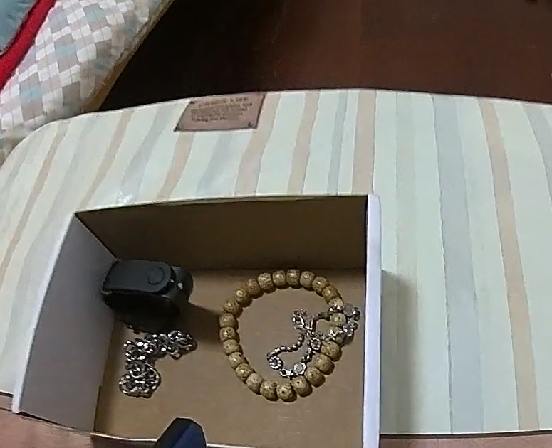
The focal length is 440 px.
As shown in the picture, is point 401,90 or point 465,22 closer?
point 401,90

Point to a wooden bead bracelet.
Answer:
[231, 328]

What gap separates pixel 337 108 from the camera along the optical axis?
35.0 cm

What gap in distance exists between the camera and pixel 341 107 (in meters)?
0.35

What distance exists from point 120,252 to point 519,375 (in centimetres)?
25.5

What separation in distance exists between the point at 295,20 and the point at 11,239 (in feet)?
3.98

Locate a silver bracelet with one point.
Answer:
(309,339)

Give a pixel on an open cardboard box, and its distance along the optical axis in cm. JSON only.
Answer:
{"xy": [373, 314], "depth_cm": 17.0}

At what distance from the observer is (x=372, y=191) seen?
29.5cm

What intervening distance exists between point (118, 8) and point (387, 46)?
2.611ft

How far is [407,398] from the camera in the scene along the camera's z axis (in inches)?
8.37

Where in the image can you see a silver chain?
(145, 364)

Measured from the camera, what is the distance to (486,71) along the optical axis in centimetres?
103.9

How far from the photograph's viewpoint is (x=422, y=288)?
24.7 centimetres

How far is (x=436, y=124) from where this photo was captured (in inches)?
12.56

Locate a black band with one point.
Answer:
(145, 282)

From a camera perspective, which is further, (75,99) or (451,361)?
(75,99)

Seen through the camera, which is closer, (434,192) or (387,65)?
(434,192)

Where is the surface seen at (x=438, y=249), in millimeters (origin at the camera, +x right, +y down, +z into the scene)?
(100, 15, 259)

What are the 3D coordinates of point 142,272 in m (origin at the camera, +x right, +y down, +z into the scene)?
(-0.074, 0.023, 0.231)

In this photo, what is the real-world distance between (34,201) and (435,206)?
0.35 meters

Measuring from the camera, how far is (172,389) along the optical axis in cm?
24.4
